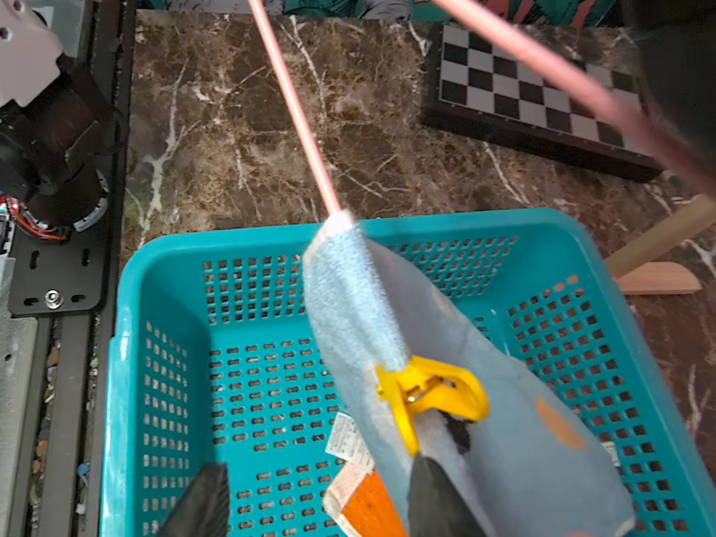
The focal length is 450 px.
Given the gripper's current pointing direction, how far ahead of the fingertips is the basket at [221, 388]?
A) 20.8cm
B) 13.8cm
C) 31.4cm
A
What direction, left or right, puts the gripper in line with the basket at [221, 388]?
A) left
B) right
A
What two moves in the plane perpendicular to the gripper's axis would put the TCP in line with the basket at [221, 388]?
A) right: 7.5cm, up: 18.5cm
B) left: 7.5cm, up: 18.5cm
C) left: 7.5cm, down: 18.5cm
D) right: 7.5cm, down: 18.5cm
C
